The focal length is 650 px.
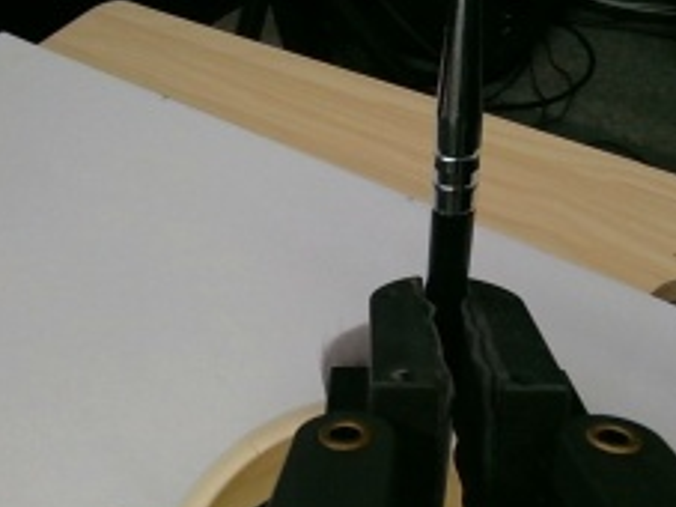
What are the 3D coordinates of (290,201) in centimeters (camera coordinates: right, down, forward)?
(-2.5, -2.8, 35.3)

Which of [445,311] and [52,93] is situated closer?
[445,311]

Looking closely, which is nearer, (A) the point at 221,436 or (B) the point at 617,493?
(B) the point at 617,493

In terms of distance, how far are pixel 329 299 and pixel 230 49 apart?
0.929 feet

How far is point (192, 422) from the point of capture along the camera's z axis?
0.907 feet

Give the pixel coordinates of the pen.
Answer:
(454,150)

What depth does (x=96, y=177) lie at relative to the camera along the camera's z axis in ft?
1.313

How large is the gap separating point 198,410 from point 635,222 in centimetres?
23.3

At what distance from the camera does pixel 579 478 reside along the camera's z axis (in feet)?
0.209

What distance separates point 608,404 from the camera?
9.58 inches

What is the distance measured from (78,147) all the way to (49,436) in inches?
8.04

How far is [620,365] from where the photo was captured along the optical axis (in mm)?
252

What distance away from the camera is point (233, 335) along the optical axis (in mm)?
301

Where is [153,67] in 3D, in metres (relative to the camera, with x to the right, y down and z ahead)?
(-0.141, -0.143, 0.513)

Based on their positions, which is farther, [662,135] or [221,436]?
[662,135]

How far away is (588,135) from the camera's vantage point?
52.96 inches

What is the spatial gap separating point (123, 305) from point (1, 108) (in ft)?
0.766

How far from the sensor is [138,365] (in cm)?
30.2
